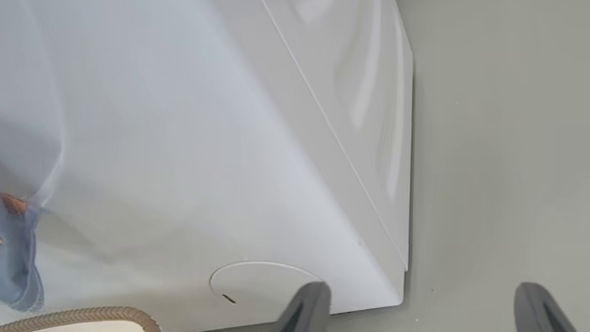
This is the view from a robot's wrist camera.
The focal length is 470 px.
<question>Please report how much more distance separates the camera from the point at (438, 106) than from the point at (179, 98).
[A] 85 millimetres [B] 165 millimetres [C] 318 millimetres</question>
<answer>C</answer>
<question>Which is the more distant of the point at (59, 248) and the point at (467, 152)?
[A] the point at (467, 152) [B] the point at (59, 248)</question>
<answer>A</answer>
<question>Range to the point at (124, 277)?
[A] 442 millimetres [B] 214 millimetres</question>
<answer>A</answer>
